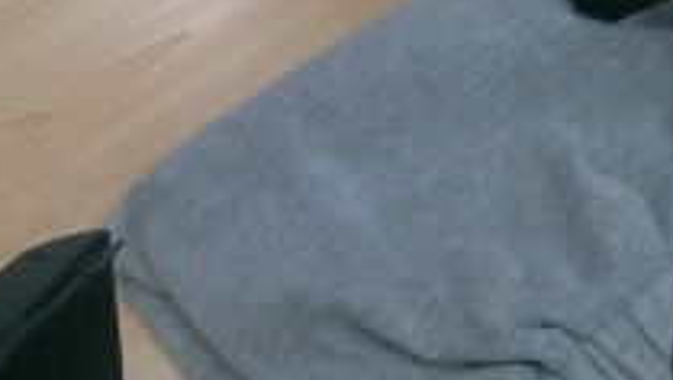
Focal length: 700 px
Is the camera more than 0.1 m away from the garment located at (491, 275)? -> Yes.
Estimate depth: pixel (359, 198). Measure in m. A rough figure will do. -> 0.24 m or so.
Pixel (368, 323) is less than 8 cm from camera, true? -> No.
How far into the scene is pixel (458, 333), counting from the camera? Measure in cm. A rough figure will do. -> Roughly 20 cm.
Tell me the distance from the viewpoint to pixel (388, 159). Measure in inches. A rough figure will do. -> The depth is 10 in.
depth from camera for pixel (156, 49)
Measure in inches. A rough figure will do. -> 12 in.
